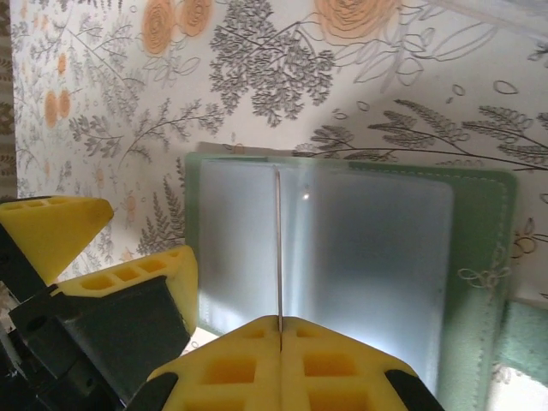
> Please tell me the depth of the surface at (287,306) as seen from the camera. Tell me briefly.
Relative to the camera, the surface at (287,306) sits at a depth of 165 mm.
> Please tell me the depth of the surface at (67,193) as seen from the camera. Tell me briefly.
Relative to the camera, the surface at (67,193) sits at a depth of 344 mm.
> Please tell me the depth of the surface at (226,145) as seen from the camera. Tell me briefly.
Relative to the camera, the surface at (226,145) sits at a depth of 186 mm.
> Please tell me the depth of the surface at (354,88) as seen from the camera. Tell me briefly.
Relative to the camera, the surface at (354,88) sits at a depth of 136 mm.
